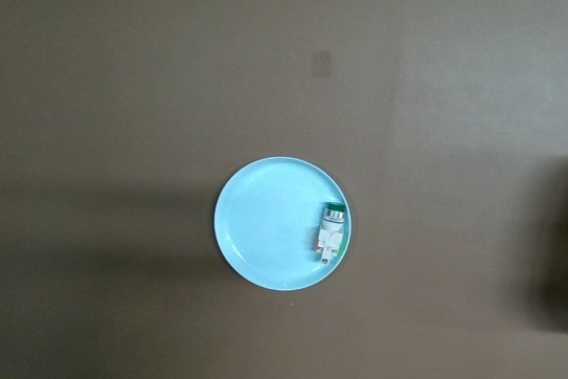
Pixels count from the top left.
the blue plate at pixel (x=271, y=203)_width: 7.3 inches.
